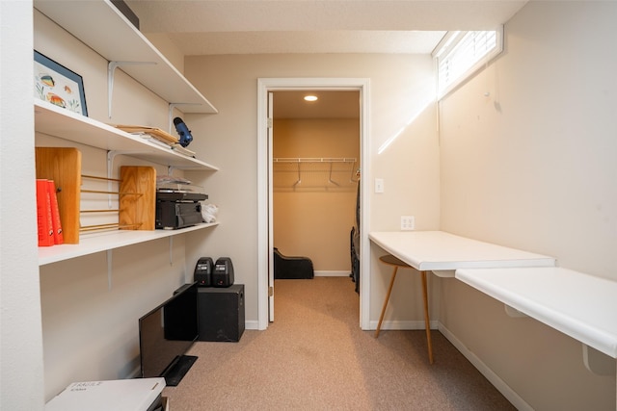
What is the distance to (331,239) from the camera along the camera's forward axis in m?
3.92

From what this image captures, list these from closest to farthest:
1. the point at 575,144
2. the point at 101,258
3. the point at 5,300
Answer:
the point at 5,300 → the point at 575,144 → the point at 101,258

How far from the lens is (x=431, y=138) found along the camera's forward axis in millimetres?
2182

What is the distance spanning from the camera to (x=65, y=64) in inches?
44.4

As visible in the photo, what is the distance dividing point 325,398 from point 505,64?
2.06m

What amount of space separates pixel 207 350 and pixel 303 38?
7.82 feet

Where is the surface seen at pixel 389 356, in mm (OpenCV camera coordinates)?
(555, 1031, 1808)

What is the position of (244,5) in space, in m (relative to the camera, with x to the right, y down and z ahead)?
(-0.33, -1.02, 1.35)

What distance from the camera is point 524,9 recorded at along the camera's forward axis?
1338 millimetres

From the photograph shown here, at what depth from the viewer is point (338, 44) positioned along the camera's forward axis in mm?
2053

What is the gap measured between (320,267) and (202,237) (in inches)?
82.4

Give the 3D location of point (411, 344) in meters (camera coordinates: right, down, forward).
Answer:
(0.76, 1.03, 1.98)

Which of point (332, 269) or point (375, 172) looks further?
point (332, 269)

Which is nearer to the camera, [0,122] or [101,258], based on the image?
[0,122]

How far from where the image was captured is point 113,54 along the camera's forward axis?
51.6 inches

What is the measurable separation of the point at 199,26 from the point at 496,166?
1899mm

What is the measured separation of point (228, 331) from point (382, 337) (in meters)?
1.18

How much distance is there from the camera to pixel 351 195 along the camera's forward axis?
392 centimetres

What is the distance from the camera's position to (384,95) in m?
2.18

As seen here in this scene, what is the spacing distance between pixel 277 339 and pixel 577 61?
7.56 ft

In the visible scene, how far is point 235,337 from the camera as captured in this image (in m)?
2.00

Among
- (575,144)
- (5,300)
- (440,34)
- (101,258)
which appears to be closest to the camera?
(5,300)

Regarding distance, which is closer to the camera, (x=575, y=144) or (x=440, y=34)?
(x=575, y=144)
